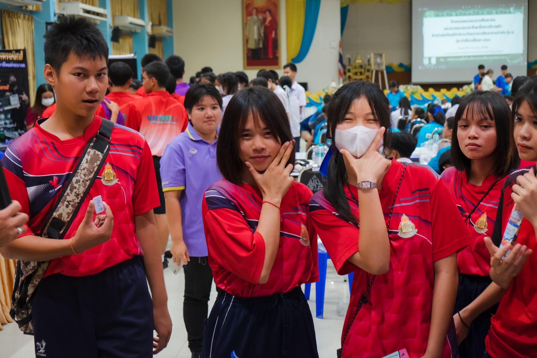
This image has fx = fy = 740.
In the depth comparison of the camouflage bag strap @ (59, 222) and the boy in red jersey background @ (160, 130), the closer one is the camouflage bag strap.
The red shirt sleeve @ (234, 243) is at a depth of 2.07 m.
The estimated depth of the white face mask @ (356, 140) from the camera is 2.11 m.
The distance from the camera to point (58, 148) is 2.15 m.
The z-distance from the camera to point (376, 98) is 2.14 m.
